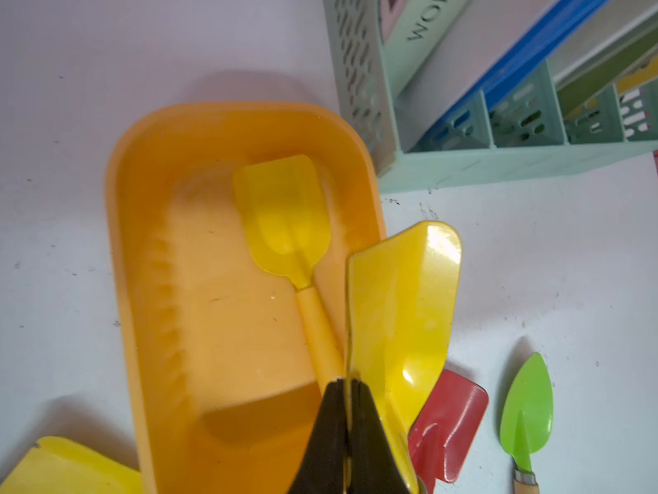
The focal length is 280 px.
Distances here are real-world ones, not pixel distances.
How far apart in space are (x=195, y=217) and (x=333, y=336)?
0.14 m

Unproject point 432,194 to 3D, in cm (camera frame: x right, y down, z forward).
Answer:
(11.1, -5.2, 28.6)

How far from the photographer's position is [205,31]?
0.799ft

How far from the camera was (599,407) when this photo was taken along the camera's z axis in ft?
1.06

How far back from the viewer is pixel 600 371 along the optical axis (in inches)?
12.88

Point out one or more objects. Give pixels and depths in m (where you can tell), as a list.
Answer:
- yellow wooden-handled shovel [401,299]
- orange storage box [119,222]: 0.160 m

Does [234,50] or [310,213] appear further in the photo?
[234,50]

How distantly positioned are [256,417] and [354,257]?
0.634ft

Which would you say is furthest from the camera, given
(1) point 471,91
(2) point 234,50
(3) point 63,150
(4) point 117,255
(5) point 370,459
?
(2) point 234,50

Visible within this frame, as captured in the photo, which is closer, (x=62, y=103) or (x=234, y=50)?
(x=62, y=103)

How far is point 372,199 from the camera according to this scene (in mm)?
197

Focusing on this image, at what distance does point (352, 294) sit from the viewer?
0.09 metres

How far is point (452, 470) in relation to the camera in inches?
10.31

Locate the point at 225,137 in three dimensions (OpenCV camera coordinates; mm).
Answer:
(-74, -74, 204)

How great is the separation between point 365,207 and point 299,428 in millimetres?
177

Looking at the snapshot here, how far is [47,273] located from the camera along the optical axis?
204mm

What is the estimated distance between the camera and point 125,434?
0.680 ft
